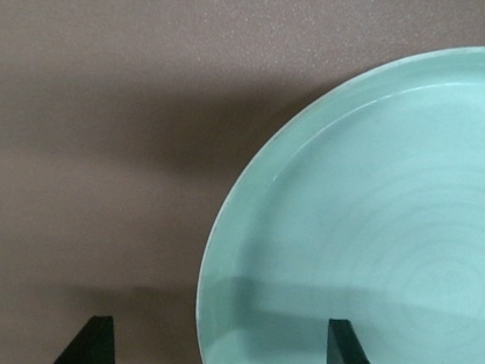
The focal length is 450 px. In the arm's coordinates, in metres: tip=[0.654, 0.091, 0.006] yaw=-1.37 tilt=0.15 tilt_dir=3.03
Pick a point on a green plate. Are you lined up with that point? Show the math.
Green plate: pixel (433, 206)
Where the gripper would land: (223, 320)
Offset right in the picture ≈ 0.078 m
Offset up in the picture ≈ 0.044 m
Picture right, in the arm's axes = (cos(yaw), sin(yaw)) = (cos(-1.37), sin(-1.37)) = (0.199, -0.980)
Picture up, in the arm's axes = (-sin(yaw), cos(yaw)) = (0.980, 0.199)
Move = offset right · picture right + offset up · picture up = 0.078 · (0.199, -0.980) + 0.044 · (0.980, 0.199) = (0.059, -0.068) m
Goal = tip + move = (0.654, 0.091) + (0.059, -0.068) = (0.713, 0.023) m
Distance to move = √(0.059² + (-0.068)²) = 0.090 m
Lined up (within 0.02 m)? 0.090 ≥ 0.02, so no
